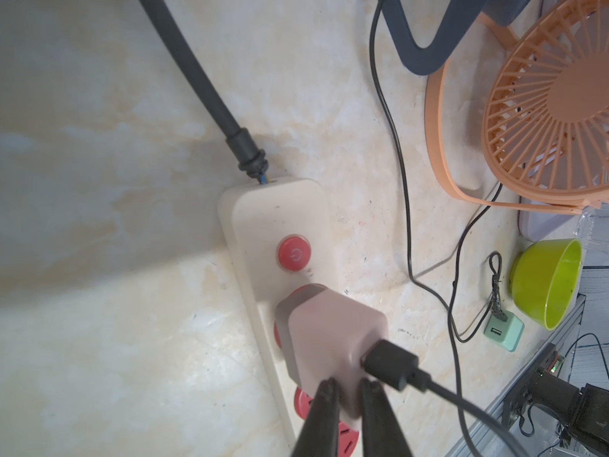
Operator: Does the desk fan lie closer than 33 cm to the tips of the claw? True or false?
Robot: true
